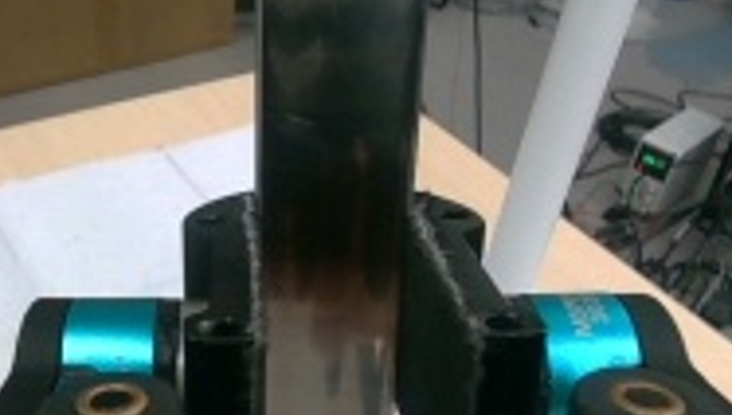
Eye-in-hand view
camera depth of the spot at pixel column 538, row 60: 2.4 metres.
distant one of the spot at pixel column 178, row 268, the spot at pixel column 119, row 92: The spot at pixel column 119, row 92.
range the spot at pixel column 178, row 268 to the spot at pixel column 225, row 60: 1.7 metres.
